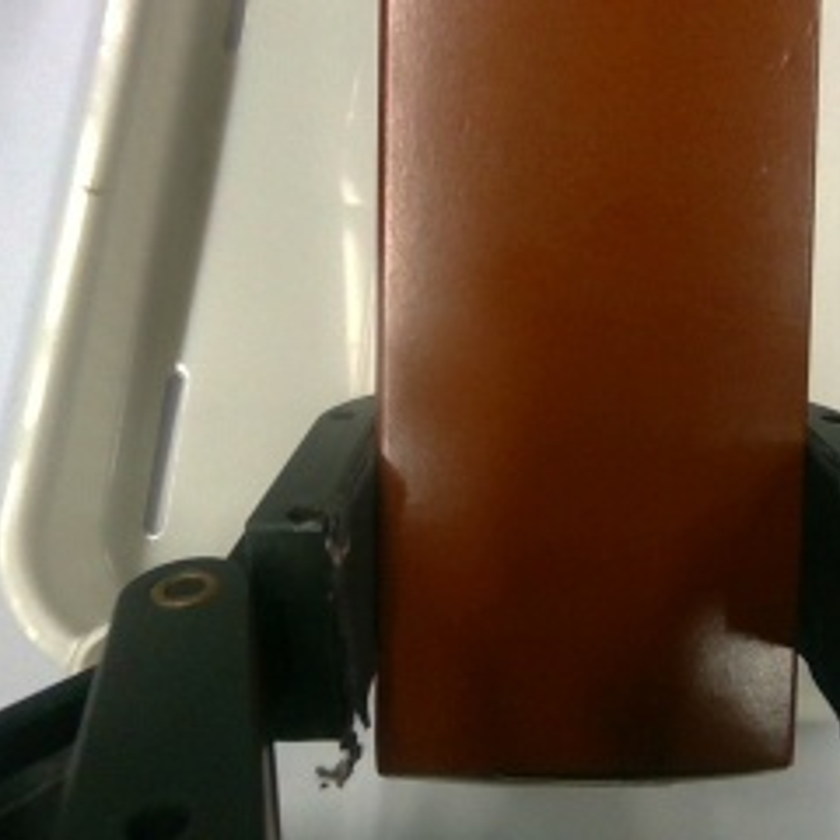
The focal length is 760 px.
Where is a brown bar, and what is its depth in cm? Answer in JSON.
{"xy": [600, 166], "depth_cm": 7.5}
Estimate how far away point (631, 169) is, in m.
0.075
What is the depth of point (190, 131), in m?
0.177
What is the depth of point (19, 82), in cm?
17.4
